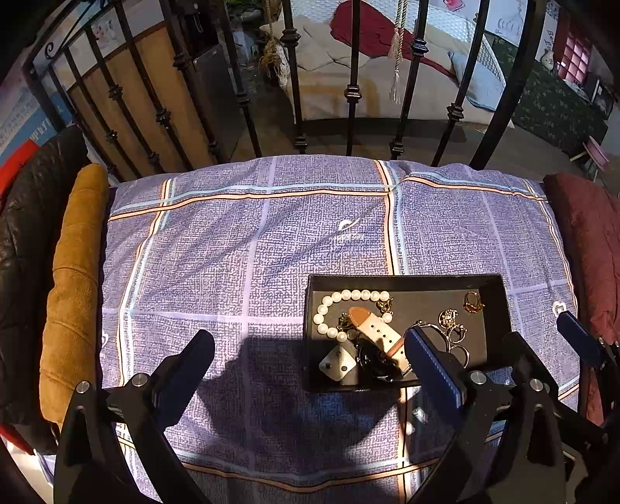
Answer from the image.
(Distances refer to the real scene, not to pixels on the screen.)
1. How distant is the spot at pixel (319, 222) from the spot at pixel (501, 332)?
0.237 meters
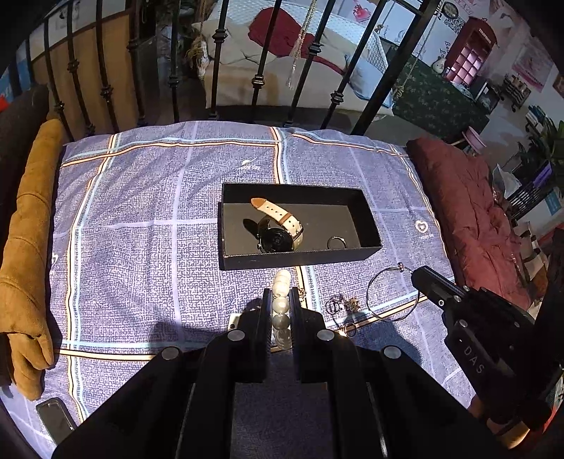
2. How distant is the spot at pixel (166, 98) from the spot at pixel (167, 305)?
1.454 meters
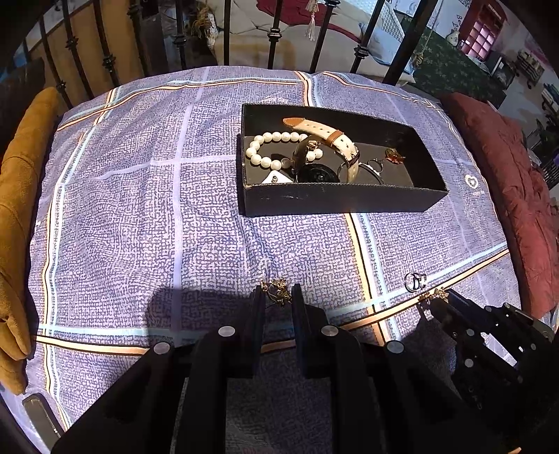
3. How distant is the spot at pixel (150, 116) from the spot at pixel (102, 256)?
0.177 meters
